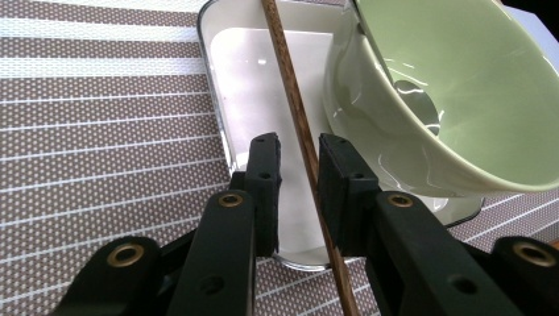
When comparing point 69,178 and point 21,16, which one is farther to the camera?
point 21,16

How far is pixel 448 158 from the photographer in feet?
0.309

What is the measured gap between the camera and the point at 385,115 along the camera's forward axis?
101 millimetres

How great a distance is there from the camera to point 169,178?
0.125m

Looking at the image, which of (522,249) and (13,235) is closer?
(522,249)

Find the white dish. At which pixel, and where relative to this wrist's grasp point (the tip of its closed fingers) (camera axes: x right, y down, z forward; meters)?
(255,73), offset (-0.024, -0.050, 0.050)

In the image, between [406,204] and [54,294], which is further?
[54,294]

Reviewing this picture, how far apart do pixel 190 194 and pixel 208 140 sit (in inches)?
1.12

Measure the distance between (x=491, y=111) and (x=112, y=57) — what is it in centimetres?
20.5

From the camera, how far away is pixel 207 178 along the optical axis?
0.131m

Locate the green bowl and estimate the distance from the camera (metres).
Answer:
[455, 79], 0.176 metres

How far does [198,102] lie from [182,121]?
14mm

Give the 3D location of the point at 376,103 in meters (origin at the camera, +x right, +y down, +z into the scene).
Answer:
(0.034, -0.020, 0.102)

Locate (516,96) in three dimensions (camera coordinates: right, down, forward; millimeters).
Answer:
(127, -33, 153)

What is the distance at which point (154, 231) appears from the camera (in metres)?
0.114

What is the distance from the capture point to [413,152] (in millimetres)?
103

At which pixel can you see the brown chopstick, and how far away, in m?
(294, 112), 0.126 m

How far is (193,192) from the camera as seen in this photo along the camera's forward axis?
0.126 meters

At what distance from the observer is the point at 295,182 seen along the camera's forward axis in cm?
14.3
